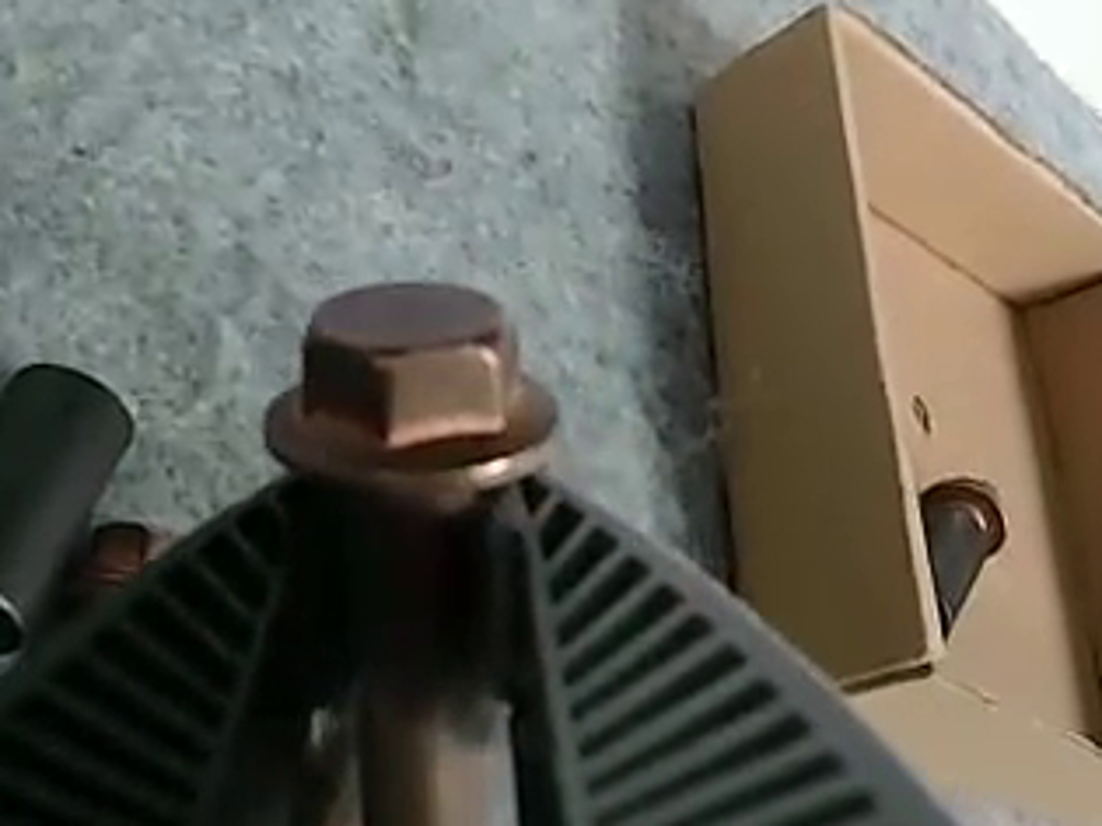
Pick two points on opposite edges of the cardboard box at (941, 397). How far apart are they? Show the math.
Actual size: about 17.6 cm
Edge pixels: (842, 12), (1049, 816)
Size in the image = sqrt((1049 - 842)^2 + (816 - 12)^2) = 830 px
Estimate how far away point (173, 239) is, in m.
0.234
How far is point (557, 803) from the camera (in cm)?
9.2
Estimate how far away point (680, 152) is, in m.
0.346
